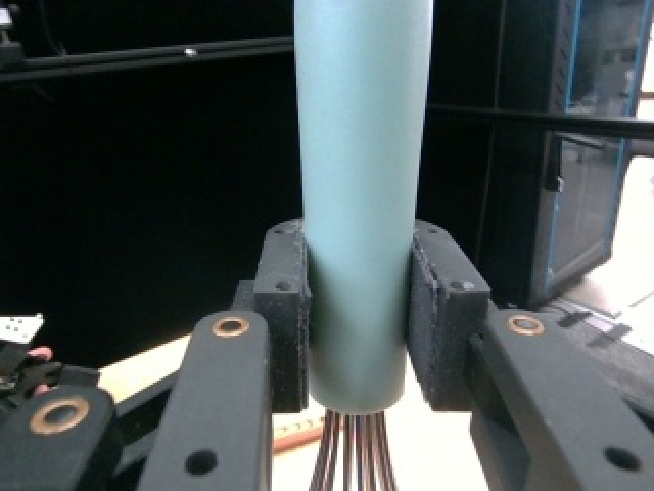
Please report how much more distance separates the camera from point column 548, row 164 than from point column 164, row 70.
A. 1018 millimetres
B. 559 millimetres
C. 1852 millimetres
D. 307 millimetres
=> D
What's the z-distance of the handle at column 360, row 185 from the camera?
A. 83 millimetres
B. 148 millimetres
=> A
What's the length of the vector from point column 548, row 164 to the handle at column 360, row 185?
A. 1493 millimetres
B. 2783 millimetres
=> A
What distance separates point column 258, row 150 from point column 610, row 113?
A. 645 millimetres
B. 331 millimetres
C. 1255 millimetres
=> C
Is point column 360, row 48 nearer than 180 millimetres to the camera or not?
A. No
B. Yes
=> B
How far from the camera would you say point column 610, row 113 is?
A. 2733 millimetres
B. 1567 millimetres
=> B
